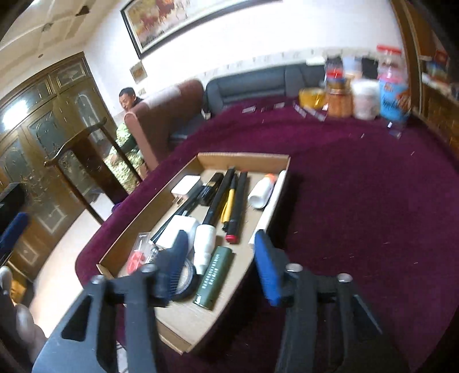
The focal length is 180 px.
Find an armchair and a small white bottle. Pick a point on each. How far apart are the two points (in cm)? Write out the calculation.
Armchair: at (163, 114), depth ≈ 137.5 cm
Small white bottle: at (262, 190), depth ≈ 24.6 cm
Difference across the image ≈ 84.5 cm
Depth difference = 137.5 - 24.6 = 112.9 cm
Total distance = √(difference across the image² + depth difference²) = √(84.5² + 112.9²) = 141.0 cm
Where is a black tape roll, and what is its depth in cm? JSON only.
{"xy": [188, 282], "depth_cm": 18.0}
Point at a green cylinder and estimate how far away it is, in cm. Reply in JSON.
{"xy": [214, 277], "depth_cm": 17.9}
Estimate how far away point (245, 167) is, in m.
0.327
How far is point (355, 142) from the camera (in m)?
0.295
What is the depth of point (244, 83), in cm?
139.4
